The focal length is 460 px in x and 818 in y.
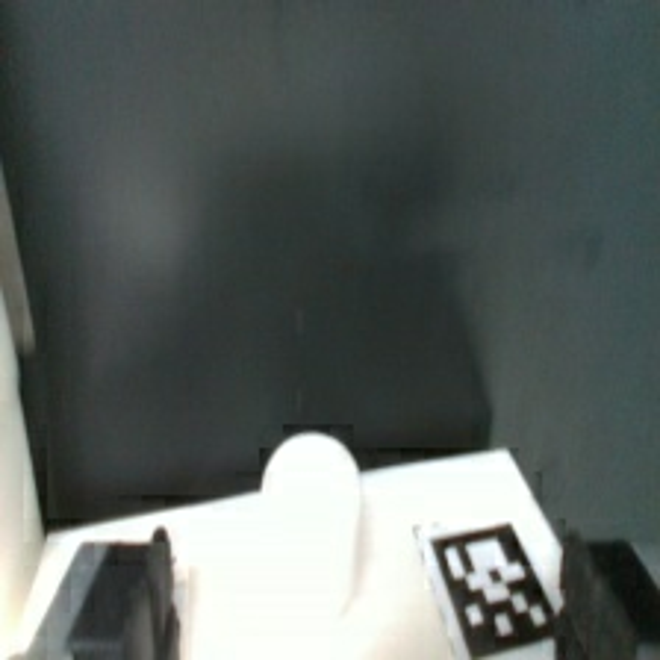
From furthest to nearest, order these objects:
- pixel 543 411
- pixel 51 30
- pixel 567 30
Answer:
pixel 543 411
pixel 567 30
pixel 51 30

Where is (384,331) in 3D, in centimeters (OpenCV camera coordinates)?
(1.2, 0.1, 11.5)

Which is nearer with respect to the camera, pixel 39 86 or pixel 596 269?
pixel 39 86

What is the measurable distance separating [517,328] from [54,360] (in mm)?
111

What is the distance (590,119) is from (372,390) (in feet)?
0.211

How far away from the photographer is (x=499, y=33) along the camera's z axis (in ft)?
0.338

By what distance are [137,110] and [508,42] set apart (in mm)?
79

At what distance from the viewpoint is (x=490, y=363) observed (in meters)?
0.124

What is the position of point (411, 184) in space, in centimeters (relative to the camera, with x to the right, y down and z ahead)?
(1.8, -1.8, 10.7)

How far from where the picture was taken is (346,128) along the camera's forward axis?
10.1 cm

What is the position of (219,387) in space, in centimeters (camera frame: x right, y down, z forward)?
(-2.7, 0.8, 11.0)

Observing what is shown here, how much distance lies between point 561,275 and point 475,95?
0.126 ft

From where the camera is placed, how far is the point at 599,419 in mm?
137

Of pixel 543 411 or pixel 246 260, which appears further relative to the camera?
pixel 543 411

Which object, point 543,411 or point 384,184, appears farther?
point 543,411

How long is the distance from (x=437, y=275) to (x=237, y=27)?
56mm

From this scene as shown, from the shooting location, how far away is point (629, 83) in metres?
0.113

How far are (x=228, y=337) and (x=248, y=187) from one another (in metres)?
0.021

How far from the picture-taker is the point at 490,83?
0.346 ft

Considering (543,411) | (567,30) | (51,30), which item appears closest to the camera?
(51,30)

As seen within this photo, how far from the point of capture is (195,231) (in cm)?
10.0

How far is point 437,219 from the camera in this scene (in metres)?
0.111

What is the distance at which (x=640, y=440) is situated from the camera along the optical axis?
14.2cm
